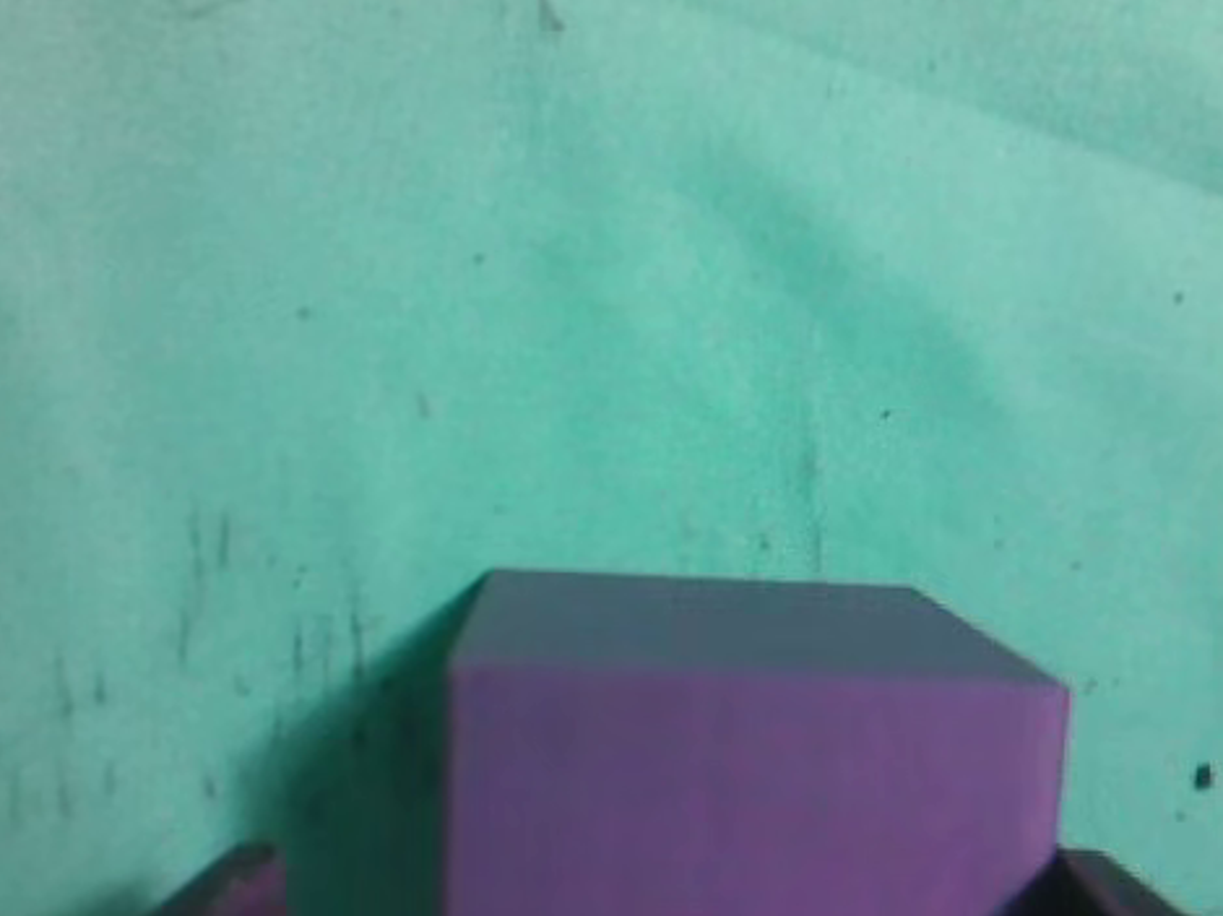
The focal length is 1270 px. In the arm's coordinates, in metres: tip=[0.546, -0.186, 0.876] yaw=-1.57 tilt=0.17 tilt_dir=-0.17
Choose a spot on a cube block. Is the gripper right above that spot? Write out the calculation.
Cube block: at (745, 901)
Where the gripper would land: (654, 835)
Error right in the image ≈ 0.008 m
Error up in the image ≈ -0.004 m
Image right, in the arm's axes = (cos(yaw), sin(yaw)) = (cos(-1.57), sin(-1.57)) = (0.001, -1.000)
Image up, in the arm's axes = (-sin(yaw), cos(yaw)) = (1.000, 0.001)
Move = error right × image right + error up × image up = 0.008 × (0.001, -1.000) + (-0.004) × (1.000, 0.001) = (-0.004, -0.008) m
Goal = tip + move = (0.546, -0.186) + (-0.004, -0.008) = (0.542, -0.194) m
Length of the move = √((-0.004)² + (-0.008)²) = 0.009 m
Lined up (within 0.02 m)? 0.009 < 0.02, so yes
